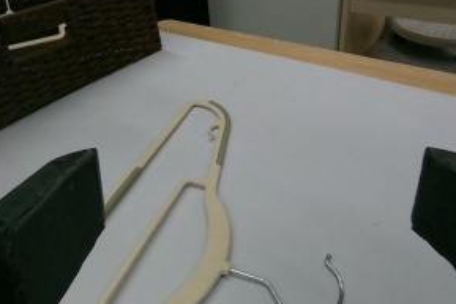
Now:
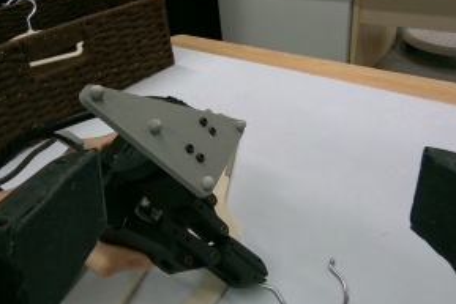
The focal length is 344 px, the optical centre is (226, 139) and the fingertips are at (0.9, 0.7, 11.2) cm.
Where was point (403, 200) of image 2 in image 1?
[397, 191]
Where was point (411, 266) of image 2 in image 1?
[405, 259]
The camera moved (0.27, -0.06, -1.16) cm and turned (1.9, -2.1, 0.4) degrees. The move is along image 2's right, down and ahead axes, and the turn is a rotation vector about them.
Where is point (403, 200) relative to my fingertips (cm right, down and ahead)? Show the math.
In image 1: (397, 191)
Lens distortion: small
Corrected for the turn = (397, 191) rotated by (-1.9, 2.1, -0.4) degrees = (414, 203)
Parallax in x = 414 - 403 = 11 px
Pixels from centre = 414 - 226 = 188 px
Depth = (focal length × move right - pixels from centre × move ahead) / parallax = (344 × 0.27 - 188 × (-1.16)) / 11 = (92.88 - (-218.08)) / 11 = 310.96 / 11 = 28.3 cm
Right of the camera = (x - centre x) × depth / focal length = (403 - 226) × 28.3 / 344 = 14.6 cm
Down from the camera = (y - centre y) × depth / focal length = (200 - 139) × 28.3 / 344 = 5.0 cm
Offset = (right, down, depth) - fingertips = (14.6, 5.0, 28.3) - (0.9, 0.7, 11.2) = (13.7, 4.3, 17.1) cm
If I closed now, would that point be between the fingertips? no
